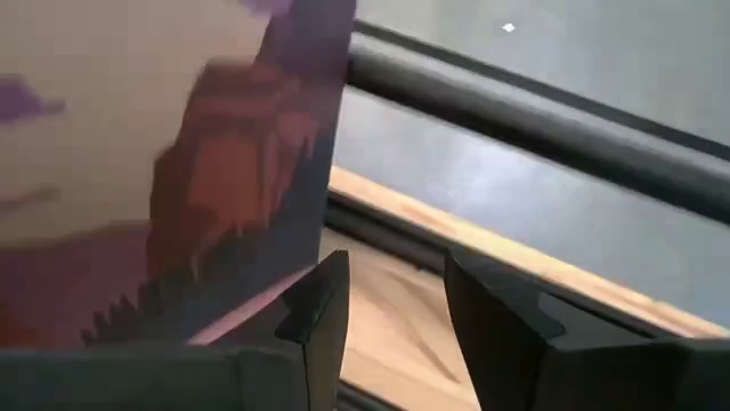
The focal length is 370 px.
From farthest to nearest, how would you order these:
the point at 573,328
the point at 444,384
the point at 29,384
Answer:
the point at 444,384 > the point at 573,328 > the point at 29,384

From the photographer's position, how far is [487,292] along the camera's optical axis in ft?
0.251

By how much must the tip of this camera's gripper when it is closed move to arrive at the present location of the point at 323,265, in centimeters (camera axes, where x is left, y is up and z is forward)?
(2.1, 0.4, -1.7)

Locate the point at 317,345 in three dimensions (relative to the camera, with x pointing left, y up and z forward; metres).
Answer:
(0.008, -0.024, 0.064)

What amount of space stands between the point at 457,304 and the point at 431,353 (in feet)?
0.461

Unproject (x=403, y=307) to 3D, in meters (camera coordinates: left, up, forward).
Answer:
(-0.024, -0.062, 0.227)

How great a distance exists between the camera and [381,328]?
221mm

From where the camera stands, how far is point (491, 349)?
0.075 m

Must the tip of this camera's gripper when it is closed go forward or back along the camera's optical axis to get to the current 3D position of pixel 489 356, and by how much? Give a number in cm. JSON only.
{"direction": "back", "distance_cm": 3.3}

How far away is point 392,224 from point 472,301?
0.150m

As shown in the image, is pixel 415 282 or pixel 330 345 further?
pixel 415 282

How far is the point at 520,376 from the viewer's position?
2.53 inches

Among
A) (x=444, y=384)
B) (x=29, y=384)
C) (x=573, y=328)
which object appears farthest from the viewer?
(x=444, y=384)

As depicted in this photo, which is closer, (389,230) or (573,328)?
(573,328)

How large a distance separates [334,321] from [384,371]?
0.150 m

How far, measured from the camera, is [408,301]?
0.750ft

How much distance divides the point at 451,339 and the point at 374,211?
90 millimetres

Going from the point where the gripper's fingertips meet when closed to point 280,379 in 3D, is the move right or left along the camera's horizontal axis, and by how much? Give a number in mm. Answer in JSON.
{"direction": "left", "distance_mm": 21}

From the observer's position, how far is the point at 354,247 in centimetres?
24.0

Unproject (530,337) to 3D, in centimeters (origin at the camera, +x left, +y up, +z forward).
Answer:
(-2.8, -2.2, 6.1)

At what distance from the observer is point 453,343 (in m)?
0.221

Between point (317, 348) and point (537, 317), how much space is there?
4.0 centimetres

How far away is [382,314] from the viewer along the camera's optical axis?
22.5cm

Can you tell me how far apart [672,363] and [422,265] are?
0.652 ft

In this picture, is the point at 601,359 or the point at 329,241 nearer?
the point at 601,359

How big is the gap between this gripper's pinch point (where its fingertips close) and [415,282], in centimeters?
12.9

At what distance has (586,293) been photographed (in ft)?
0.728
